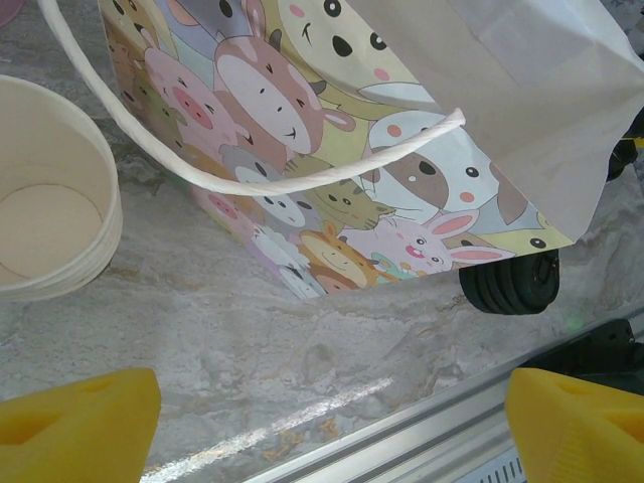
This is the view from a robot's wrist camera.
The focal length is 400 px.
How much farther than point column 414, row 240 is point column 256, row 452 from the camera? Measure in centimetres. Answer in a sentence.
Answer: The difference in camera distance, point column 256, row 452 minus point column 414, row 240, is 15.2 cm.
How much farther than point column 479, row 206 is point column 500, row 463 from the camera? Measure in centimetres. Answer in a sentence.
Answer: The difference in camera distance, point column 500, row 463 minus point column 479, row 206, is 28.9 cm.
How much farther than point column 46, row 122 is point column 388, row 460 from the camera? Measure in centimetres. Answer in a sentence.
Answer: The difference in camera distance, point column 388, row 460 minus point column 46, row 122, is 20.3 cm.
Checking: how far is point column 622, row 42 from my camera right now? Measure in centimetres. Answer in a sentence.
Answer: In camera coordinates, point column 622, row 42 has a depth of 17.8 cm.
